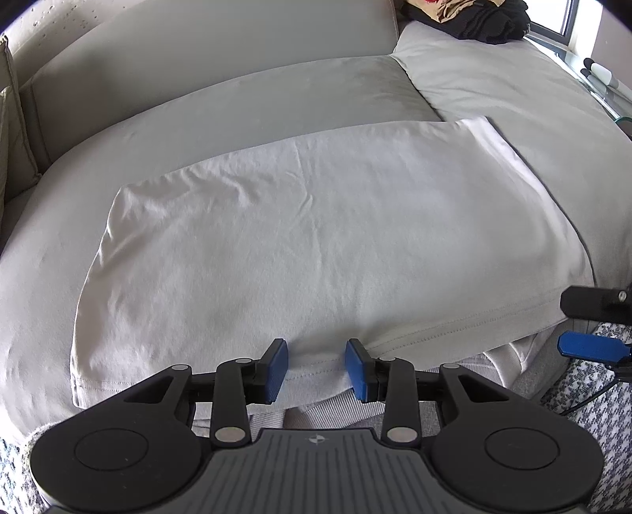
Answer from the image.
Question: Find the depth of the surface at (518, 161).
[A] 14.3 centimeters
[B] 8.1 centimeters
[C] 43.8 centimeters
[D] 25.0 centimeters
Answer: [D] 25.0 centimeters

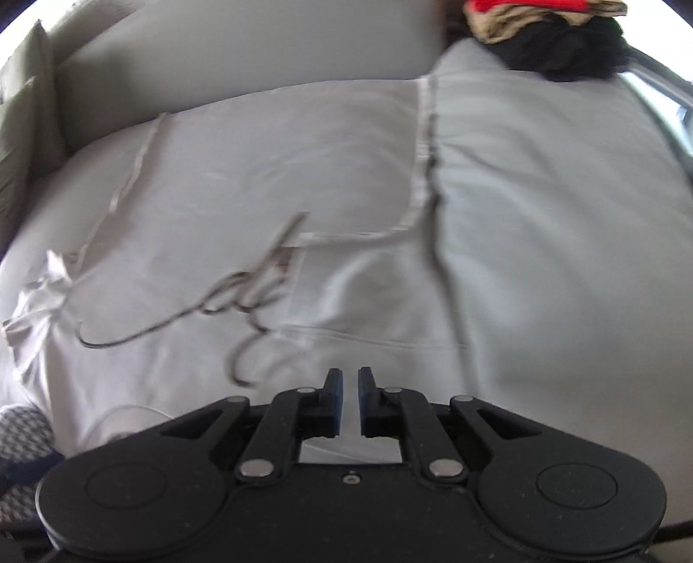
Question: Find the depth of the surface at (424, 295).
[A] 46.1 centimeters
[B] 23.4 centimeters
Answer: [B] 23.4 centimeters

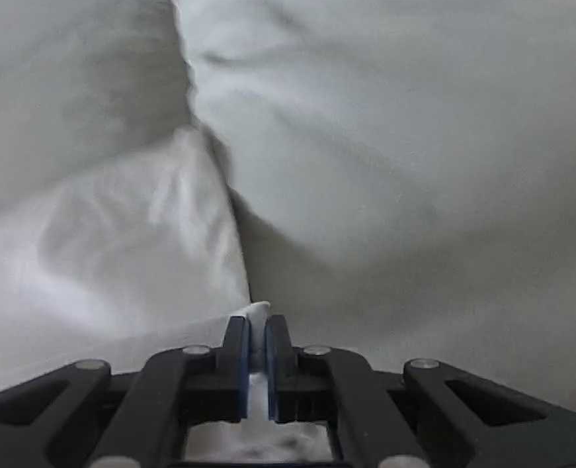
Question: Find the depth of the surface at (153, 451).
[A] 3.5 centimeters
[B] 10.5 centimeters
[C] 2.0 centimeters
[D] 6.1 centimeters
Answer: [D] 6.1 centimeters

